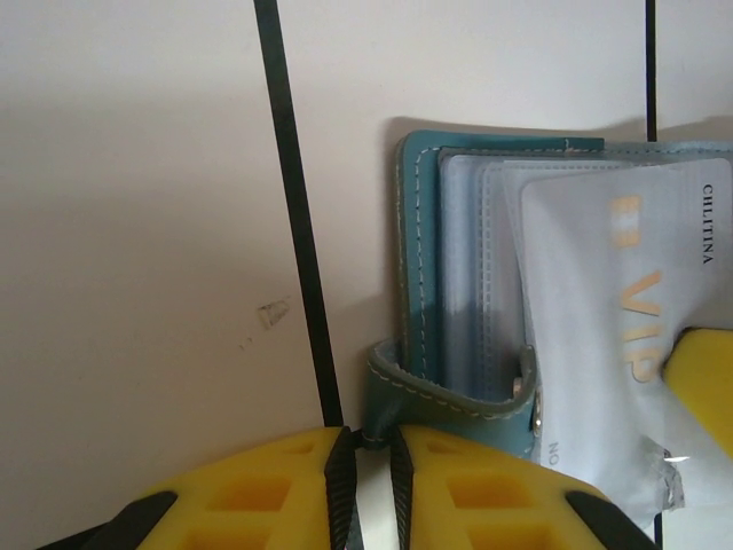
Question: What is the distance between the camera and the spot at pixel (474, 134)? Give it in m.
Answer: 0.094 m or so.

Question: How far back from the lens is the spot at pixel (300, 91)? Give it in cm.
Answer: Somewhere near 7.9 cm.

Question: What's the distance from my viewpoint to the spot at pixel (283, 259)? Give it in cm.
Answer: It's roughly 8.2 cm from the lens.

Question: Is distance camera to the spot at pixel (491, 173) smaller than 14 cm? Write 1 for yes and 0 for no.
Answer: 1

